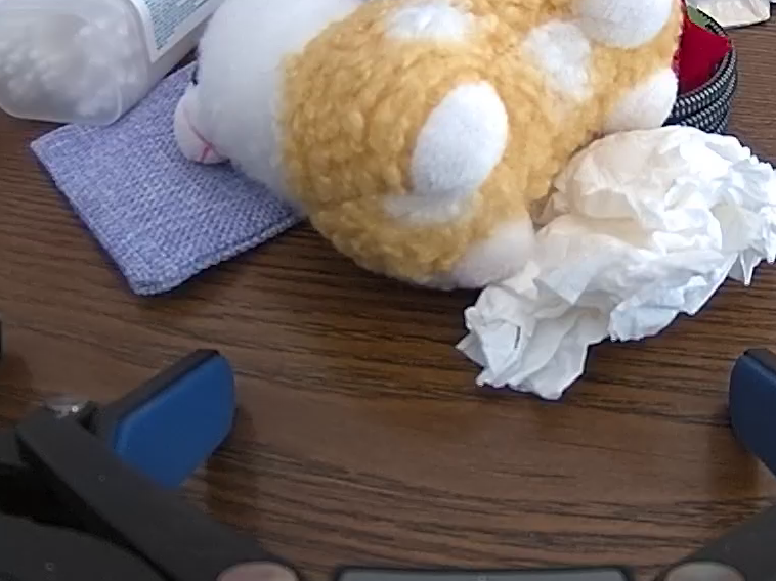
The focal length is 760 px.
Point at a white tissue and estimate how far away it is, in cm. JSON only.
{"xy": [649, 220], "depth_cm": 15.4}
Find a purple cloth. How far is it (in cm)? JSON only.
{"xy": [166, 216], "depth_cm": 18.9}
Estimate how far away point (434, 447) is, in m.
0.15
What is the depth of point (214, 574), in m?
0.06
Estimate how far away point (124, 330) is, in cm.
16.8
